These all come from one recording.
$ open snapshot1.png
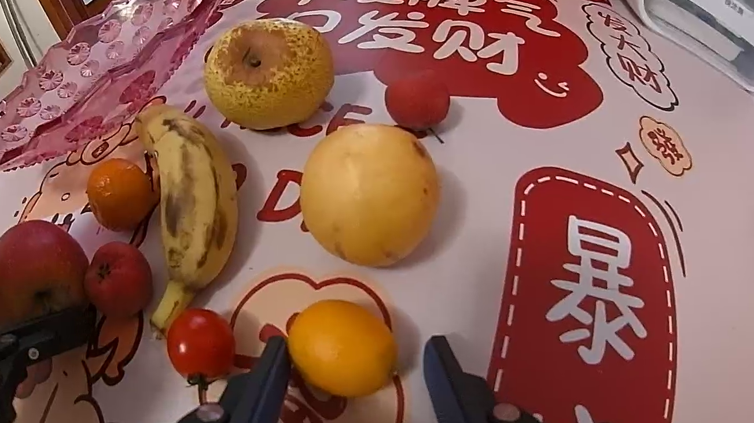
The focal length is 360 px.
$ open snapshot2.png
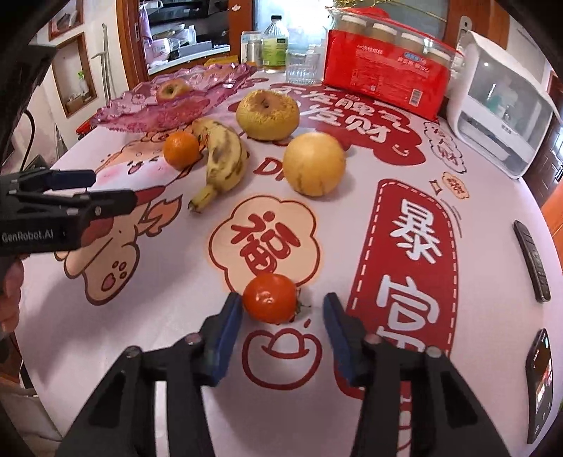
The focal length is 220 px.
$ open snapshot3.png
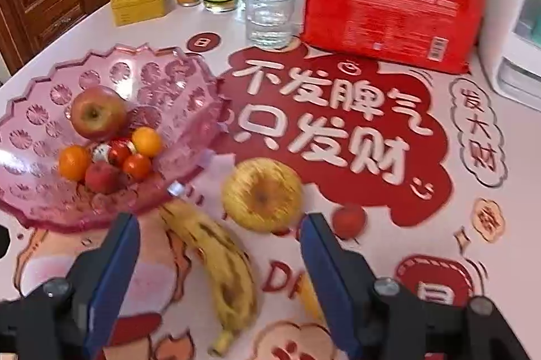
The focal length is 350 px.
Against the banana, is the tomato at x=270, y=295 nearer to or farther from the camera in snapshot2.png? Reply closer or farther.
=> closer
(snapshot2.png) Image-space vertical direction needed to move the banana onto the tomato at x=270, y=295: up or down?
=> down
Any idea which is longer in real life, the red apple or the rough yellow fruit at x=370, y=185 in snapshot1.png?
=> rough yellow fruit
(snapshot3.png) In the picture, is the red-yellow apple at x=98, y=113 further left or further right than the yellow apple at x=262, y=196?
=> left
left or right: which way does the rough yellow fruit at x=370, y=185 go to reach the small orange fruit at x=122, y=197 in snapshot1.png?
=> left
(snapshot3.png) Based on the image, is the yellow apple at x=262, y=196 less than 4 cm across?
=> no
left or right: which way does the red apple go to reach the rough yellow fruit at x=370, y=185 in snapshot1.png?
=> right
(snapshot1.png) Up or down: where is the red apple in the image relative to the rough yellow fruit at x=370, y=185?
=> down
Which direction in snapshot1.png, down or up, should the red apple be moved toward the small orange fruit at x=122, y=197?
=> up
